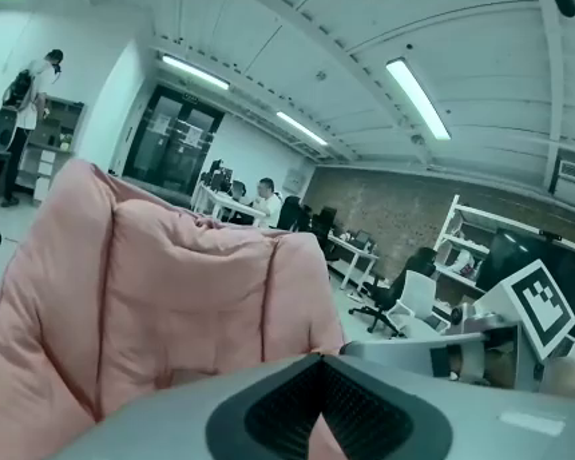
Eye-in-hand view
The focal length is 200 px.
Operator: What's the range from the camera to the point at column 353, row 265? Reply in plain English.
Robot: The depth at the point at column 353, row 265 is 3.70 meters.
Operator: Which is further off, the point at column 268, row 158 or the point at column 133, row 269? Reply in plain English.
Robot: Looking at the point at column 268, row 158 and the point at column 133, row 269, the one further back is the point at column 268, row 158.
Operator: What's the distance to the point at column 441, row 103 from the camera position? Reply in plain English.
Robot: The depth at the point at column 441, row 103 is 1.97 meters.
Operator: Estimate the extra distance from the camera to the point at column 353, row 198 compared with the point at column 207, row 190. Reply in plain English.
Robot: The point at column 353, row 198 is more remote from the camera than the point at column 207, row 190 by 1.95 meters.
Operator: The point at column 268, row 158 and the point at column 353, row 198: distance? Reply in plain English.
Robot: A string stretched from the point at column 268, row 158 to the point at column 353, row 198 would measure 2.54 meters.
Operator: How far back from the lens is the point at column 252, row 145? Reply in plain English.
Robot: In this image, the depth of the point at column 252, row 145 is roughly 5.28 meters.
